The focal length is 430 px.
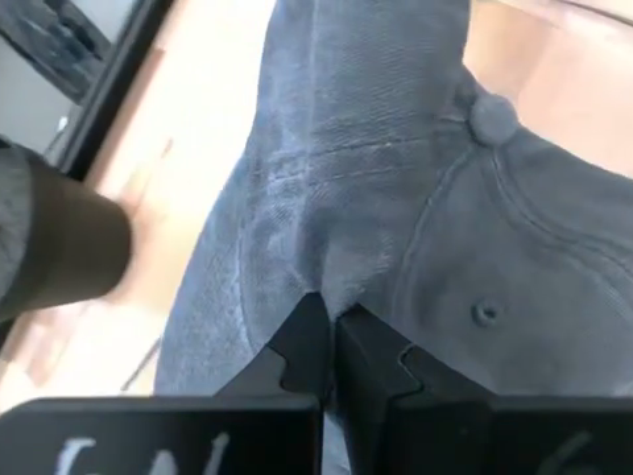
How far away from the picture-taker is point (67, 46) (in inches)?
44.04

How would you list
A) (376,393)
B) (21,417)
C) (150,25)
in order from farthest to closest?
1. (150,25)
2. (376,393)
3. (21,417)

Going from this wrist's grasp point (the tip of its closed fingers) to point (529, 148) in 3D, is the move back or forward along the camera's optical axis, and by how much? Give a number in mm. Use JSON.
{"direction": "forward", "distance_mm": 21}

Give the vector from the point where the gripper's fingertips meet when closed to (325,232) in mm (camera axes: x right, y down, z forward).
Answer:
(-1, -21, 5)

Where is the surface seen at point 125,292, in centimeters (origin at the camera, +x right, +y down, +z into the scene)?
(-14.2, 4.1, 30.8)

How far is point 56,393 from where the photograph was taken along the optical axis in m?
0.315

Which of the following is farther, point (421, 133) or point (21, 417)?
point (421, 133)

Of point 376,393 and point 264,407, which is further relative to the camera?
point 376,393

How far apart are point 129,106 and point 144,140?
36mm

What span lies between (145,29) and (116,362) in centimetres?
25.9

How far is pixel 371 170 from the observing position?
0.379 feet

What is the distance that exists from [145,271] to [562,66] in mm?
288

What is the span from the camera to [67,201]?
26.4 cm

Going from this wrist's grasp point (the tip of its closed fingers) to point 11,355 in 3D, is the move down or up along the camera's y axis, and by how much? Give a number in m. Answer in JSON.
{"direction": "down", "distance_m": 0.079}

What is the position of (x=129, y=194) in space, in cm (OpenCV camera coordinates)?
(-14.4, -3.3, 31.9)

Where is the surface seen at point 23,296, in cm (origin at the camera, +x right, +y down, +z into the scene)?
(-17.2, 3.4, 23.8)

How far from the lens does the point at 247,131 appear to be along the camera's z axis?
0.954 ft

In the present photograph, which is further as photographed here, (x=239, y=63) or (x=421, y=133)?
(x=239, y=63)

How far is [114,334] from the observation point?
1.002ft

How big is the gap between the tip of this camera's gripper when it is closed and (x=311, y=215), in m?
0.027

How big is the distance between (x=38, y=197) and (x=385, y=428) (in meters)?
0.255

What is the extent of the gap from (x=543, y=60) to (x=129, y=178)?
284 mm

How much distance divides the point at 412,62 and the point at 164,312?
241 mm

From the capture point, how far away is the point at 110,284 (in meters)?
0.309

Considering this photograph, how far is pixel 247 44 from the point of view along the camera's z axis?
30.2 cm

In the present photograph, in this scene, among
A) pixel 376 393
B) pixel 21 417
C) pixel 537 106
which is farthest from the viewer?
pixel 537 106

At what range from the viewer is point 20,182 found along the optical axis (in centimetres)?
24.3
